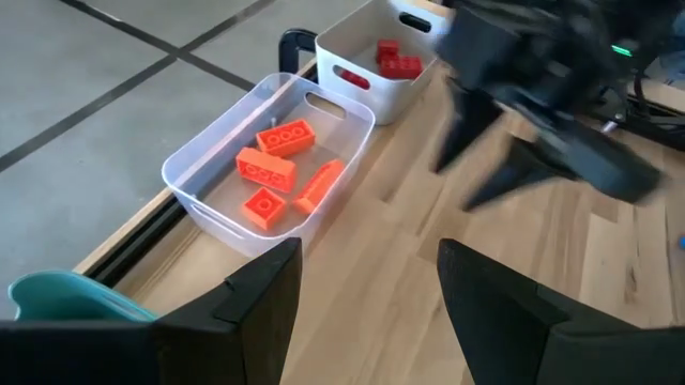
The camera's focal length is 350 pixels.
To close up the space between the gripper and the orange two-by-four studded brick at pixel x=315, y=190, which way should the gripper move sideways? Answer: left
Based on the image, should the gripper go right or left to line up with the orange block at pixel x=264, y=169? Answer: left
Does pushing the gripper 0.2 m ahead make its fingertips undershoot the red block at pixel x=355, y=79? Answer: yep
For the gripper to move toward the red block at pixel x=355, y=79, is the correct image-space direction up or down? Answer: up
